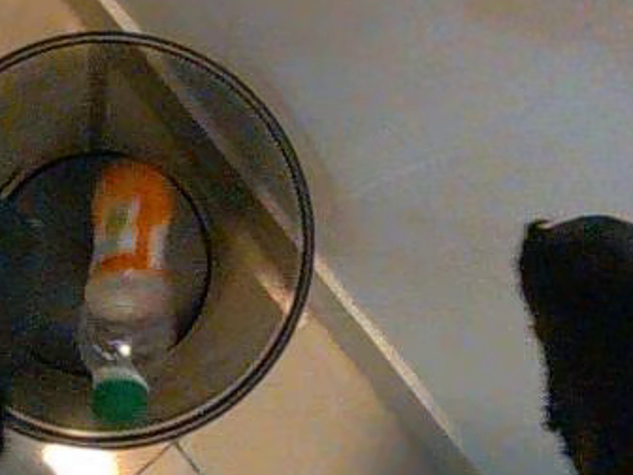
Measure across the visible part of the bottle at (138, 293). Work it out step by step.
True size ≈ 6.2 cm
Edge pixels: (85, 293), (170, 293)
Size in pixels = 170 − 85 = 85 px
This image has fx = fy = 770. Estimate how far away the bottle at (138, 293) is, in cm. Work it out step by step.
Distance = focal length × true size ÷ size in pixels = 770 × 6.2 ÷ 85 = 56.2 cm
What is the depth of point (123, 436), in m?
0.439
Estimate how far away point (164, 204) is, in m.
0.639
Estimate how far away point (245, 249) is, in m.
0.632
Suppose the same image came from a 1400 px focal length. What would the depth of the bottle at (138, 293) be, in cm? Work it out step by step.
Distance = focal length × true size ÷ size in pixels = 1400 × 6.2 ÷ 85 = 102.1 cm
